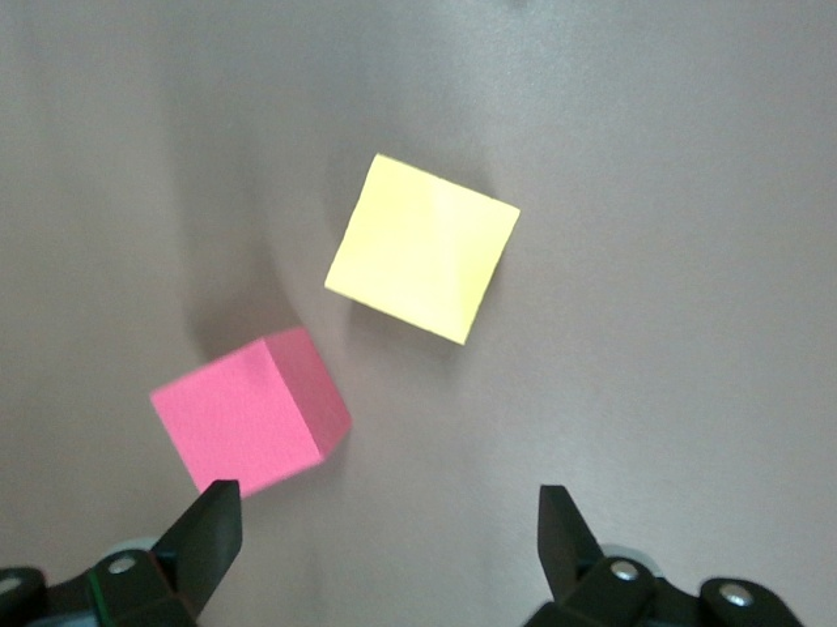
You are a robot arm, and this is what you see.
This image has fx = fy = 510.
Are my finger tips less than 6.2 inches off from the red cube at (250, 418)? Write 1 for yes and 0 for no.
1

Robot, how far are your fingertips from the yellow cube at (421, 250), in inches?
Approximately 4.0 inches.

